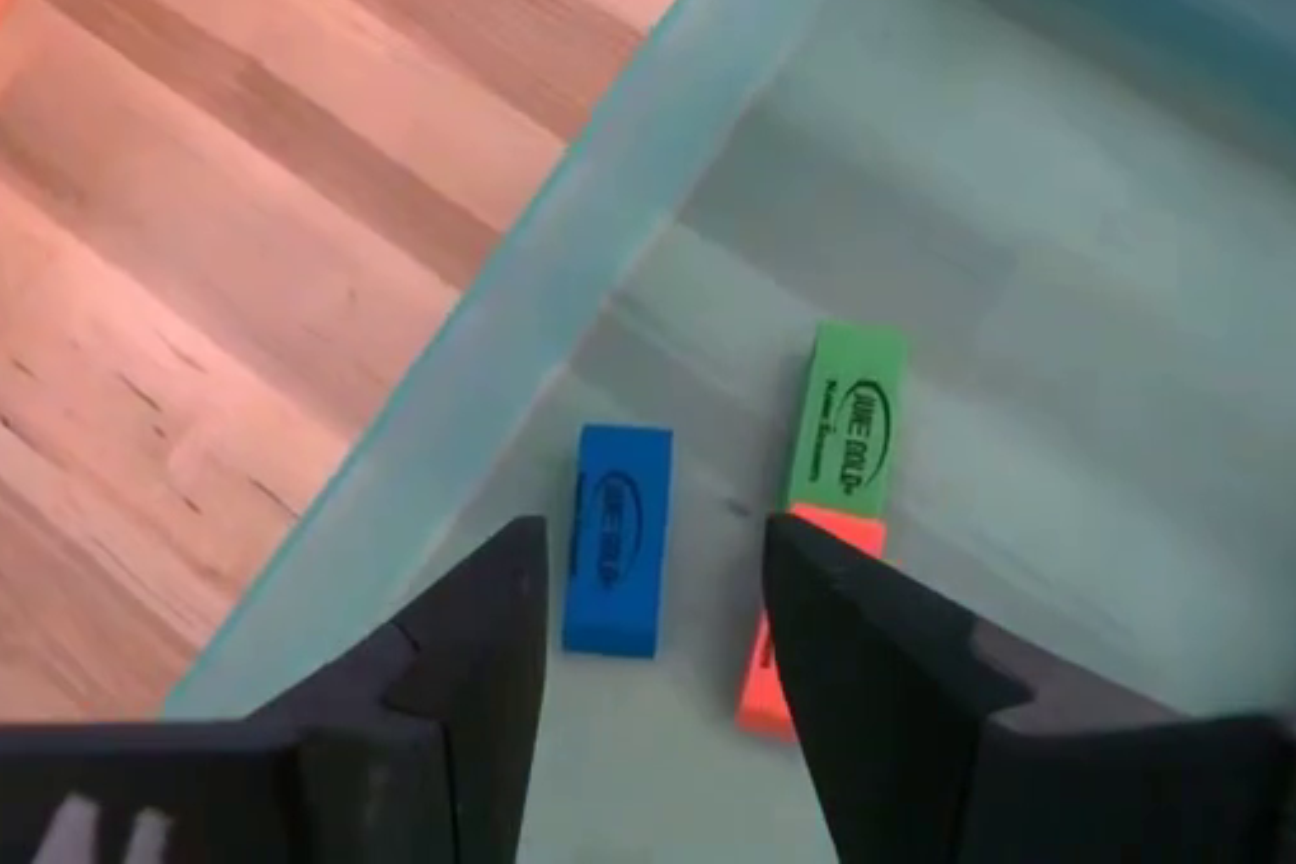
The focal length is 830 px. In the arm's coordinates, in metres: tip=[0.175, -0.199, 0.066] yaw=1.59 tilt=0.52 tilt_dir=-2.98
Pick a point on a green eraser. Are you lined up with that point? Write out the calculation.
Green eraser: at (857, 364)
Going straight down, the gripper lands at: (666, 545)
Error right in the picture ≈ 0.042 m
Error up in the picture ≈ 0.038 m
Picture right, in the arm's axes = (cos(yaw), sin(yaw)) = (cos(1.59), sin(1.59)) = (-0.019, 1.000)
Picture up, in the arm's axes = (-sin(yaw), cos(yaw)) = (-1.000, -0.019)
Move = error right × picture right + error up × picture up = 0.042 × (-0.019, 1.000) + 0.038 × (-1.000, -0.019) = (-0.039, 0.041) m
New position = tip + move = (0.175, -0.199) + (-0.039, 0.041) = (0.136, -0.158) m
Distance to move = √((-0.039)² + 0.041²) = 0.057 m
Lined up (within 0.02 m)? 0.057 ≥ 0.02, so no
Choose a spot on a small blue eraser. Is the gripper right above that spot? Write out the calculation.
Small blue eraser: at (626, 456)
Going straight down, the gripper lands at: (666, 545)
Error right in the picture ≈ -0.009 m
Error up in the picture ≈ 0.019 m
Picture right, in the arm's axes = (cos(yaw), sin(yaw)) = (cos(1.59), sin(1.59)) = (-0.019, 1.000)
Picture up, in the arm's axes = (-sin(yaw), cos(yaw)) = (-1.000, -0.019)
Move = error right × picture right + error up × picture up = -0.009 × (-0.019, 1.000) + 0.019 × (-1.000, -0.019) = (-0.019, -0.009) m
New position = tip + move = (0.175, -0.199) + (-0.019, -0.009) = (0.156, -0.208) m
Distance to move = √((-0.019)² + (-0.009)²) = 0.021 m
Lined up (within 0.02 m)? 0.021 ≥ 0.02, so no
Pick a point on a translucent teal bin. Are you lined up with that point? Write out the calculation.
Translucent teal bin: at (862, 156)
Going straight down, the gripper lands at: (666, 545)
Error right in the picture ≈ 0.048 m
Error up in the picture ≈ 0.090 m
Picture right, in the arm's axes = (cos(yaw), sin(yaw)) = (cos(1.59), sin(1.59)) = (-0.019, 1.000)
Picture up, in the arm's axes = (-sin(yaw), cos(yaw)) = (-1.000, -0.019)
Move = error right × picture right + error up × picture up = 0.048 × (-0.019, 1.000) + 0.090 × (-1.000, -0.019) = (-0.091, 0.046) m
New position = tip + move = (0.175, -0.199) + (-0.091, 0.046) = (0.084, -0.153) m
Distance to move = √((-0.091)² + 0.046²) = 0.102 m
Lined up (within 0.02 m)? 0.102 ≥ 0.02, so no
